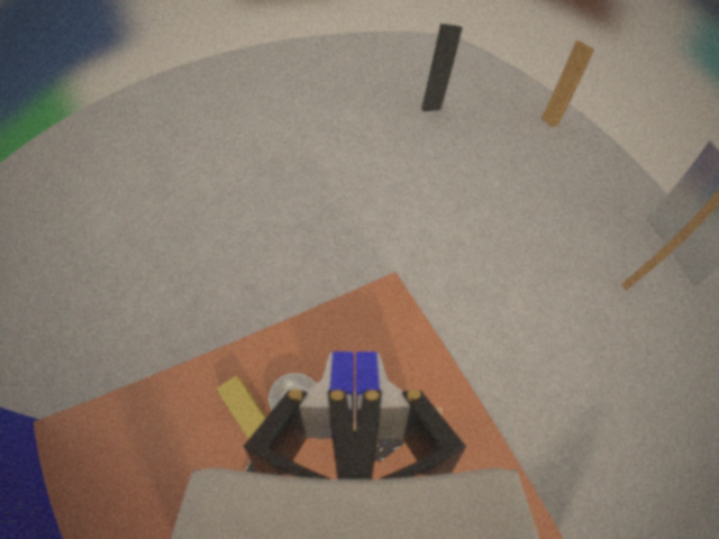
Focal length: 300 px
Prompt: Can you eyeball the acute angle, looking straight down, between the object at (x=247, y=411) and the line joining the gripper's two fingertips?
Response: 50 deg.

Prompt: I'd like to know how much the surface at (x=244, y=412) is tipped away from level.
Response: 0 deg.

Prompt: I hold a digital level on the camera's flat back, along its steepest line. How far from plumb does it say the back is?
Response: 58 deg.

